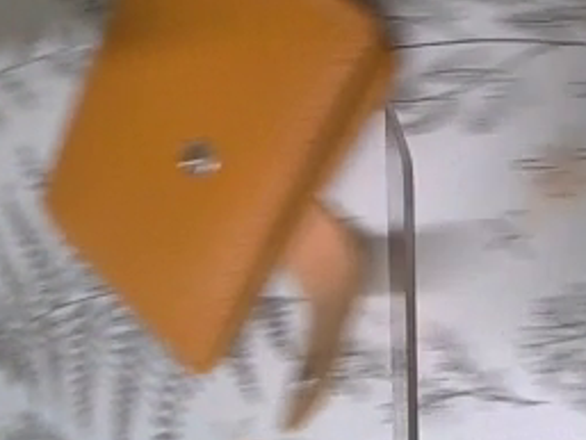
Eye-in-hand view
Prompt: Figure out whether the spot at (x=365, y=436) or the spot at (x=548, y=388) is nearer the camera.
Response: the spot at (x=548, y=388)

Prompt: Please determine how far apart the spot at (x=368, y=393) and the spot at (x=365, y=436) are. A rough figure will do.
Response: roughly 1 cm

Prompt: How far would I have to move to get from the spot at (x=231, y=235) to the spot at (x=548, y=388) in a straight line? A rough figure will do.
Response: roughly 8 cm

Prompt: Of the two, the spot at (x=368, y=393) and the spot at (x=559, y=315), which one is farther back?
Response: the spot at (x=368, y=393)

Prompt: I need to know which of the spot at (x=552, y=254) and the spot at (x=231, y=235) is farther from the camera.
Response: the spot at (x=231, y=235)

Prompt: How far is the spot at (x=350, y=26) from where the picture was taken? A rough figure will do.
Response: roughly 17 cm

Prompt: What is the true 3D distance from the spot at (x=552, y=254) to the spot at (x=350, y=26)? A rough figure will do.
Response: roughly 6 cm

